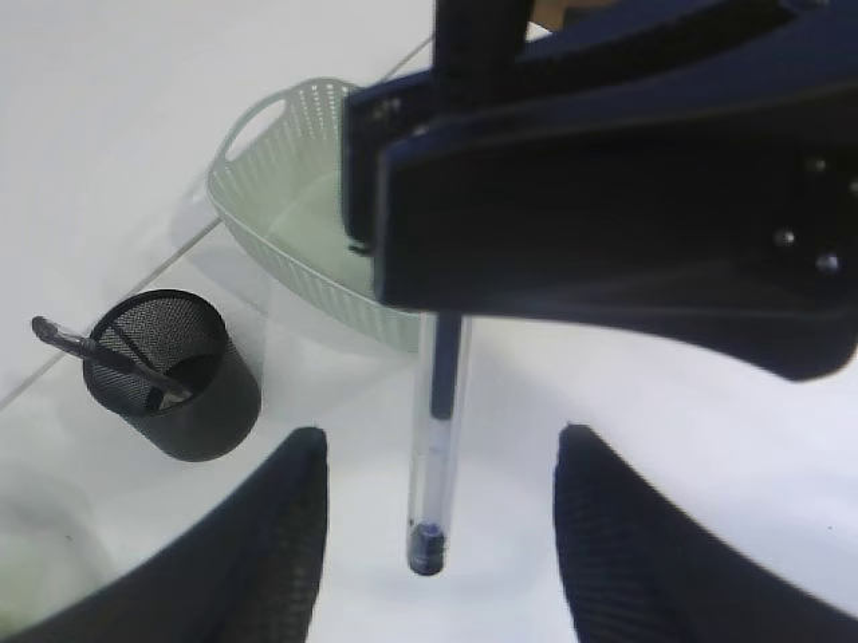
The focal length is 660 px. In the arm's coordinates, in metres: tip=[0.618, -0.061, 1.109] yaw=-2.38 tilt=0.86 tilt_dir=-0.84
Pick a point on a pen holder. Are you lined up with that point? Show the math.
Pen holder: at (173, 375)
Going straight down, the gripper lands at: (412, 601)
Error right in the picture ≈ -0.177 m
Error up in the picture ≈ 0.146 m
Picture right, in the arm's axes = (cos(yaw), sin(yaw)) = (cos(-2.38), sin(-2.38)) = (-0.724, -0.690)
Picture up, in the arm's axes = (-sin(yaw), cos(yaw)) = (0.690, -0.724)
Move = error right * picture right + error up * picture up = -0.177 * (-0.724, -0.690) + 0.146 * (0.690, -0.724) = (0.229, 0.016) m
Goal = tip + move = (0.618, -0.061) + (0.229, 0.016) = (0.847, -0.045) m
Distance to move = sqrt(0.229^2 + 0.016^2) = 0.230 m
Lined up (within 0.02 m)? 0.230 >= 0.02, so no
